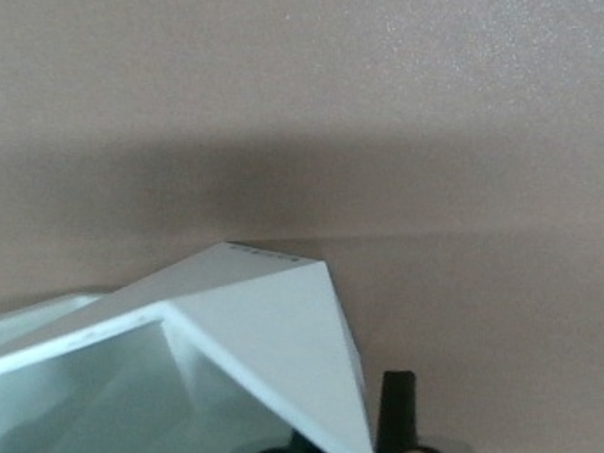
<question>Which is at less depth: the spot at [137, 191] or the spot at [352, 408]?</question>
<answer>the spot at [352, 408]</answer>
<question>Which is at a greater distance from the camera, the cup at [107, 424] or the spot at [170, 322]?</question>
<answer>the cup at [107, 424]</answer>
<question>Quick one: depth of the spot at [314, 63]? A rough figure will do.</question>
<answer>20 cm</answer>
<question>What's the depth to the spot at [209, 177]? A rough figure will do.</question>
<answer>21 cm</answer>
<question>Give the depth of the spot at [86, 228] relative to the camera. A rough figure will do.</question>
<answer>22 cm</answer>
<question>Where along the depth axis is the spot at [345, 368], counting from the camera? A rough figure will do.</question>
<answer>14 cm</answer>
